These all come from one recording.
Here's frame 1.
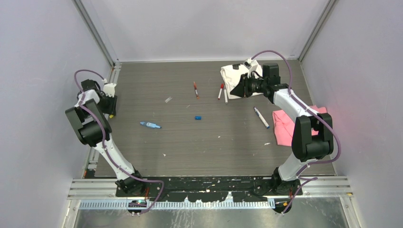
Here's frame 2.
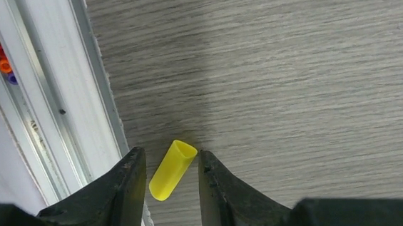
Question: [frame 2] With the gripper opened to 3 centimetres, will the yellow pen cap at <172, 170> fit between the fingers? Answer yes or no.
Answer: yes

